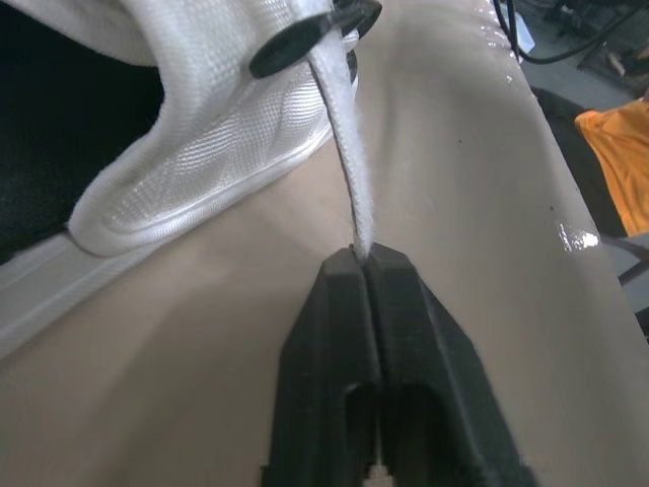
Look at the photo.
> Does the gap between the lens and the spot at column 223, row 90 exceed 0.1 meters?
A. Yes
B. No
B
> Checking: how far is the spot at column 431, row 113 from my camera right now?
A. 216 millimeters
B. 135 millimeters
A
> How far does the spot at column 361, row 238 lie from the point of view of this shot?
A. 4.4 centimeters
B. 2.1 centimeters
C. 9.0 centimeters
C
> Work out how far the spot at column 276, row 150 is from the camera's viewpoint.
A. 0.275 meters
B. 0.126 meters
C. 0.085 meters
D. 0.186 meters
B
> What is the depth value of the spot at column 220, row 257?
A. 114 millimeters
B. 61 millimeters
A
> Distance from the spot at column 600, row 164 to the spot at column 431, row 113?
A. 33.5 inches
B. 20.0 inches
A
